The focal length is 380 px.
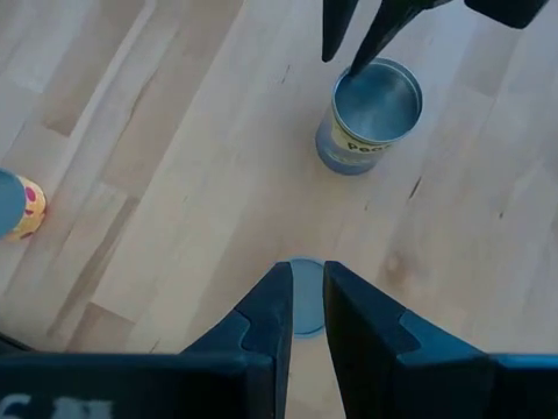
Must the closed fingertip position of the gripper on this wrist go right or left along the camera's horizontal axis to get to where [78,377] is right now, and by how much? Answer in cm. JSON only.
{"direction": "left", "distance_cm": 2.6}

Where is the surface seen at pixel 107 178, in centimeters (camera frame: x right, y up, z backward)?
(-16.8, 3.0, -36.3)

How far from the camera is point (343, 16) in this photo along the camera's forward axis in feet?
0.882

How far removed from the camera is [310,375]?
1.130 feet

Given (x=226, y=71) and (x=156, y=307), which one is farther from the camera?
(x=226, y=71)

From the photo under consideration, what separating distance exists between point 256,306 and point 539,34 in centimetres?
48.3

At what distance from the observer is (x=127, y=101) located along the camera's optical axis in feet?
1.230

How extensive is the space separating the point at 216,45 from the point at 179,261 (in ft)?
0.731

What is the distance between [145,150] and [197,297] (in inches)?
5.97

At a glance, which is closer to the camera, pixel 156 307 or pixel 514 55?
pixel 156 307

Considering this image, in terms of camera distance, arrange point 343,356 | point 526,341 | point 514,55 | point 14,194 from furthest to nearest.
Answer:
point 514,55 > point 526,341 > point 14,194 > point 343,356

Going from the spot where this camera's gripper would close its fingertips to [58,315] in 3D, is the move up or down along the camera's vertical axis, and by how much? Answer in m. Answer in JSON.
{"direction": "down", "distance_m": 0.079}

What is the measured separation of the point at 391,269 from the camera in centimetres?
36.3

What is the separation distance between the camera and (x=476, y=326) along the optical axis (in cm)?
35.8

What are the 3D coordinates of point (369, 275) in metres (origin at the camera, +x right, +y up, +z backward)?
(0.086, -0.063, -0.361)

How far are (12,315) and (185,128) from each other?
0.240 m

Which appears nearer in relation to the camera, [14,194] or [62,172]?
[14,194]

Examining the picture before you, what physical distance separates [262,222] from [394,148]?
0.500ft

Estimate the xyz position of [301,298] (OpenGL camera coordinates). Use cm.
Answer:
(1.8, -7.1, -30.2)

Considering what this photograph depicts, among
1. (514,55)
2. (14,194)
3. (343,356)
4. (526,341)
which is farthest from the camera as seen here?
(514,55)

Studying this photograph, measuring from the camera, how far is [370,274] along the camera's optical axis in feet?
1.185

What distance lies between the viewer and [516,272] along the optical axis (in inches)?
14.49

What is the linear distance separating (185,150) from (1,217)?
0.564 feet

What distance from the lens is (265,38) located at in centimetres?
39.2

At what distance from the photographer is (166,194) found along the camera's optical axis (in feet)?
1.191

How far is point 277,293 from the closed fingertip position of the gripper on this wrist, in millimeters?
29

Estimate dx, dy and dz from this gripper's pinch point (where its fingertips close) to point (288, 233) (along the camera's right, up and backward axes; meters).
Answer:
(0.002, -0.003, -0.254)
